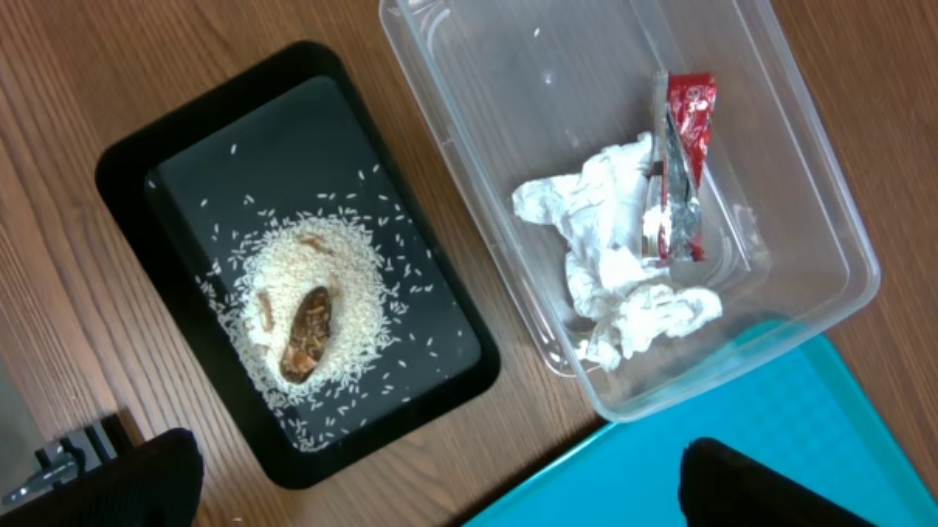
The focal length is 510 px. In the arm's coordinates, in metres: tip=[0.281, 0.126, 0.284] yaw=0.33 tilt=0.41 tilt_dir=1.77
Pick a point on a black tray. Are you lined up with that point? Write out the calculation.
Black tray: at (284, 113)
Going straight down, the gripper lands at: (420, 305)
Gap right in the picture ≈ -0.100 m
Gap up in the picture ≈ 0.141 m
Picture right, in the arm's axes = (cos(yaw), sin(yaw)) = (cos(0.33), sin(0.33)) = (0.946, 0.324)
Picture up, in the arm's axes = (-sin(yaw), cos(yaw)) = (-0.324, 0.946)
Move = gap right · picture right + gap up · picture up = -0.100 · (0.946, 0.324) + 0.141 · (-0.324, 0.946) = (-0.140, 0.101) m
New position = tip + move = (0.281, 0.126) + (-0.140, 0.101) = (0.141, 0.227) m
Distance to move = √((-0.140)² + 0.101²) = 0.173 m
Lined up (within 0.02 m)? 0.173 ≥ 0.02, so no
